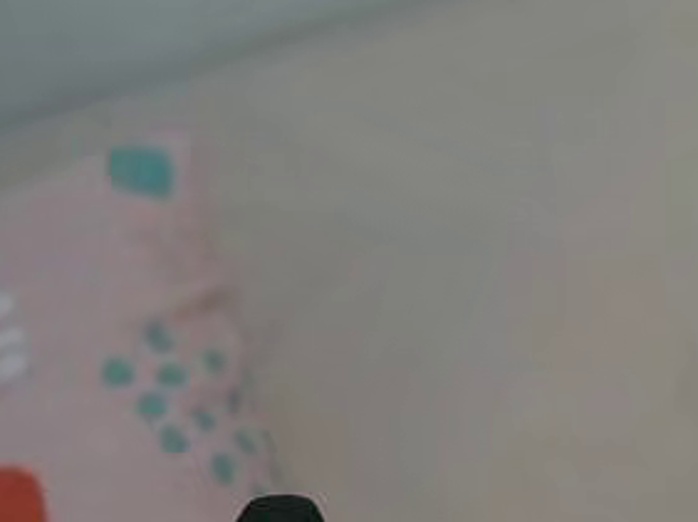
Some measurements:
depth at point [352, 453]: 519 millimeters.
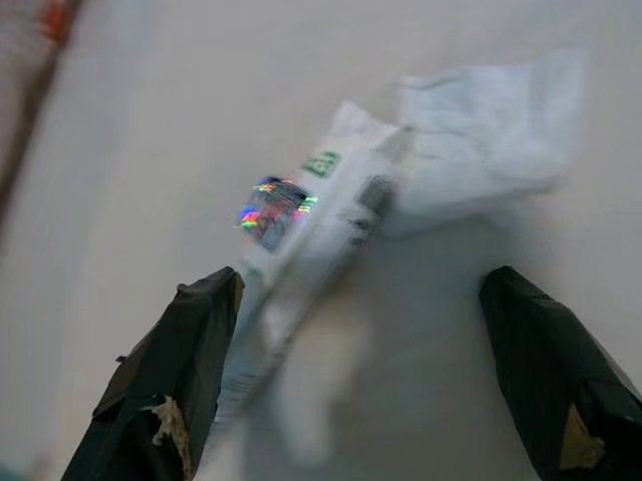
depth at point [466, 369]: 91 millimeters.
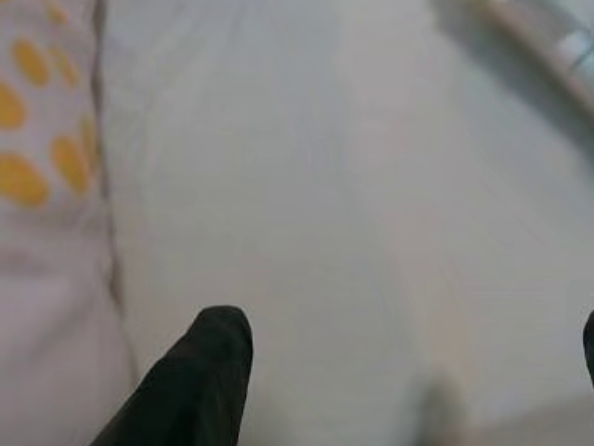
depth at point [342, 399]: 181 millimeters.
